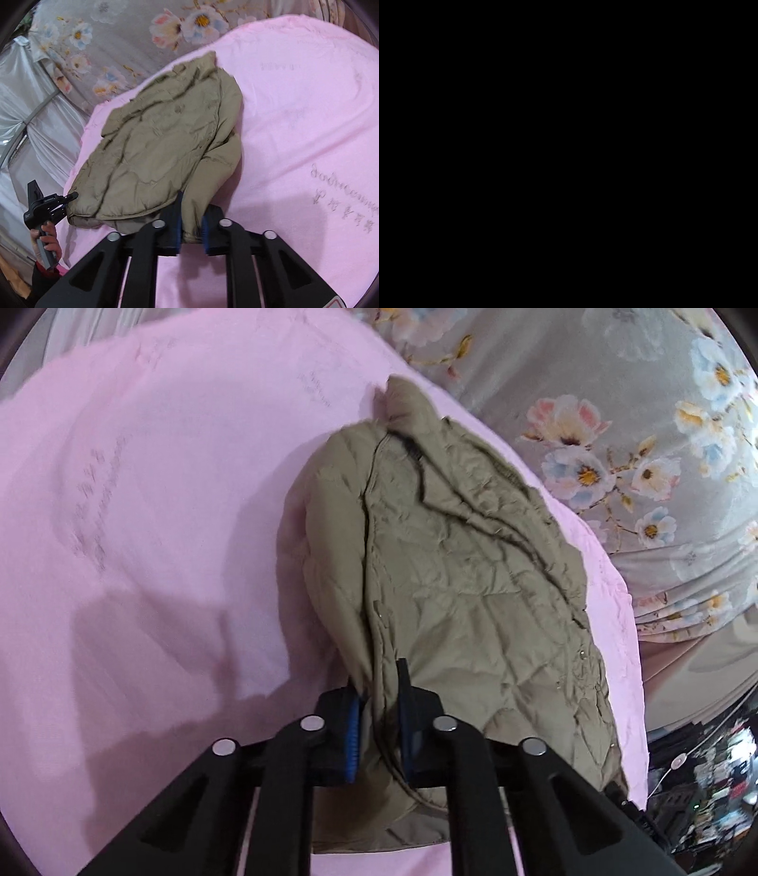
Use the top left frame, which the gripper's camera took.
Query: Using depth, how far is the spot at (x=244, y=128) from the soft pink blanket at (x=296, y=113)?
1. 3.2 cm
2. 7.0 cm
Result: 2. 7.0 cm
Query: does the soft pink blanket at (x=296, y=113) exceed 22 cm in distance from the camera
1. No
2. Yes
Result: 1. No
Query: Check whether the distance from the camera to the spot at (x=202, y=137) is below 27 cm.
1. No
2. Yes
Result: 2. Yes
